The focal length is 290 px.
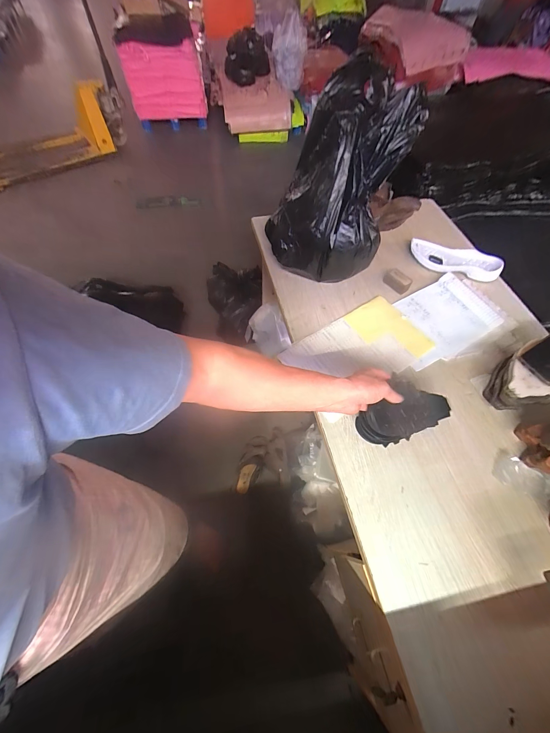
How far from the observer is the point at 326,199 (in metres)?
0.671

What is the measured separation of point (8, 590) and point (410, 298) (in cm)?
90.3

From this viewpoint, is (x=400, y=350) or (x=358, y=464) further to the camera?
(x=400, y=350)

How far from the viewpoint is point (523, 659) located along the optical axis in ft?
1.498

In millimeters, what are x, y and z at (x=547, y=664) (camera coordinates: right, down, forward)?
(420, 460, 451)

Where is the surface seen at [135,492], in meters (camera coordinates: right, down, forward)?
(-0.243, 0.220, 0.508)

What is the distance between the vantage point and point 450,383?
2.264ft

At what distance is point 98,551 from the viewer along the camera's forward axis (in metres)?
0.388

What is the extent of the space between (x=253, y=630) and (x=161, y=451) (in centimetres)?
70.4

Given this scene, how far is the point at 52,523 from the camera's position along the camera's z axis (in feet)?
0.931

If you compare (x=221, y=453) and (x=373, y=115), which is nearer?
(x=373, y=115)

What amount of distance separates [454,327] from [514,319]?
0.178 meters

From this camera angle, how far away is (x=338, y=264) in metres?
0.749

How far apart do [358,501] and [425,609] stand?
183 millimetres

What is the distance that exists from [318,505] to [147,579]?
61.1cm

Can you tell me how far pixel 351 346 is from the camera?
73.7 cm

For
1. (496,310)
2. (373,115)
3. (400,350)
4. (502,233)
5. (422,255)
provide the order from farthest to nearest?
(502,233) → (422,255) → (496,310) → (400,350) → (373,115)

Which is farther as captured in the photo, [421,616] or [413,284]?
[413,284]

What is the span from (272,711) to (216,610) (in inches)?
11.90

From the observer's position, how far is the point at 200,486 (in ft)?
3.962

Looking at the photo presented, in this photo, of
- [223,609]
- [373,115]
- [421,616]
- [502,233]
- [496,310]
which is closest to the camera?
[421,616]

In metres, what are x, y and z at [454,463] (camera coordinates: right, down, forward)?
(0.369, 0.200, 0.599)

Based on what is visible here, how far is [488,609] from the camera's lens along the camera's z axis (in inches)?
19.37
